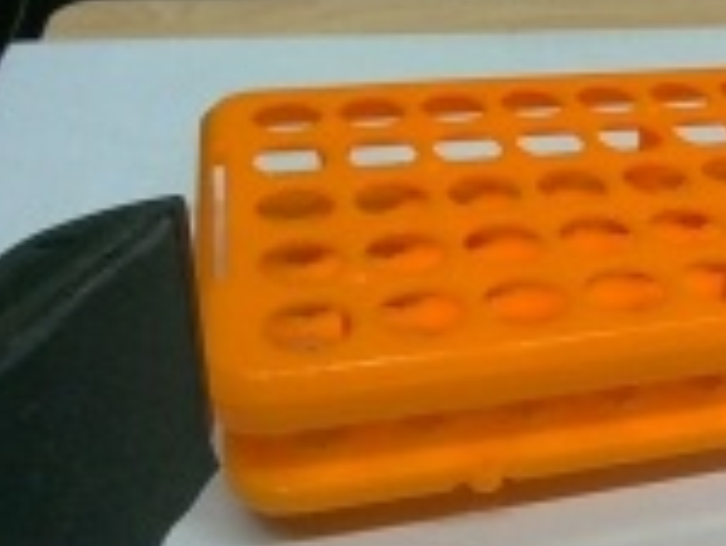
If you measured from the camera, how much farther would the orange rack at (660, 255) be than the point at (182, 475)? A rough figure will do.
The gap is 144 mm.
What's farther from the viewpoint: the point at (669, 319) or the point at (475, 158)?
I think the point at (475, 158).
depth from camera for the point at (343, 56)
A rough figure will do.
Maybe 435 mm.
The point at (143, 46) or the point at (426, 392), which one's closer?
It's the point at (426, 392).
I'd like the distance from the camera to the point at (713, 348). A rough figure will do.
I'd estimate 218 mm.
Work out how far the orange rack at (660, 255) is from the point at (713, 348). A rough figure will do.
roughly 28 mm
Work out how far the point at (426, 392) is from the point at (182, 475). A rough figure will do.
Straight line: 125 mm.
